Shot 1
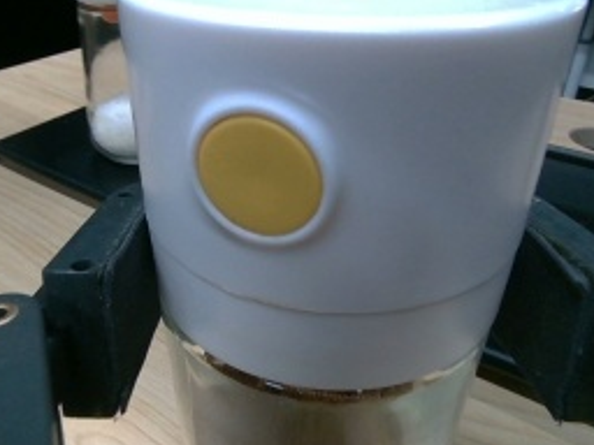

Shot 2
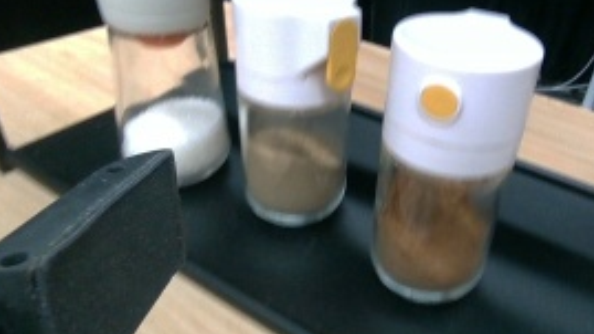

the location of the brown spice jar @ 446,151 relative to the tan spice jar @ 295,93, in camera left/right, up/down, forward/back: 6.4 centimeters to the right, 2.5 centimeters down and 3.9 centimeters back
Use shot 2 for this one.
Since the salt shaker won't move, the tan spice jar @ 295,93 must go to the left in the image to meet it.
